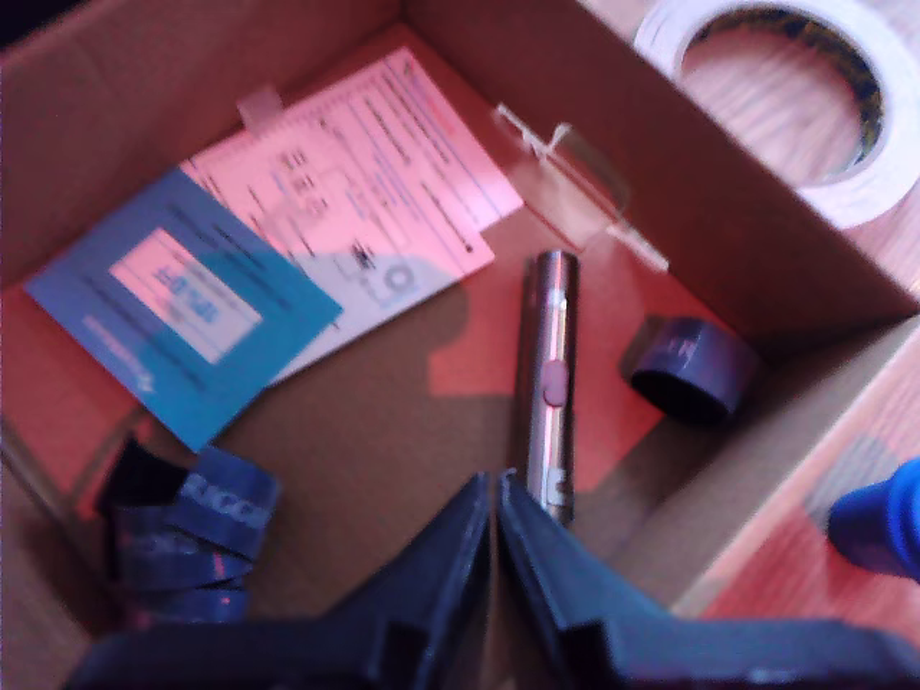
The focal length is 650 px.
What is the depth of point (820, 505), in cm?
21.0
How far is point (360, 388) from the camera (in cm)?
20.9
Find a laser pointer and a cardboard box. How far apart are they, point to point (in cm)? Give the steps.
Laser pointer: pixel (546, 380), depth ≈ 19.7 cm
Cardboard box: pixel (690, 189), depth ≈ 19.4 cm
Difference across the image ≈ 7.1 cm
Depth difference = 19.7 - 19.4 = 0.3 cm
Distance = sqrt(difference across the image^2 + depth difference^2) = sqrt(7.1^2 + 0.3^2) = 7.1 cm
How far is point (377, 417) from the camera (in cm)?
20.7
